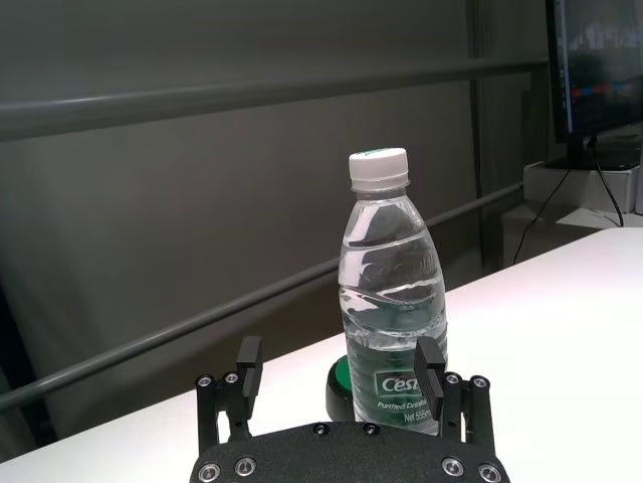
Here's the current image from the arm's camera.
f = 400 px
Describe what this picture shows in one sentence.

A black two-fingered gripper is open in front of a clear, white-capped plastic water bottle on a white table, with a round black and green object behind the bottle, a grey wall with rails in the background and a monitor at the upper right.

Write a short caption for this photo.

Open gripper facing a water bottle on a white table

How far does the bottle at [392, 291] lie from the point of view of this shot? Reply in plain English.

Roughly 0.220 meters.

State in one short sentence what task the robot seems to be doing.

The gripper seems to be approaching a water bottle to grasp it.

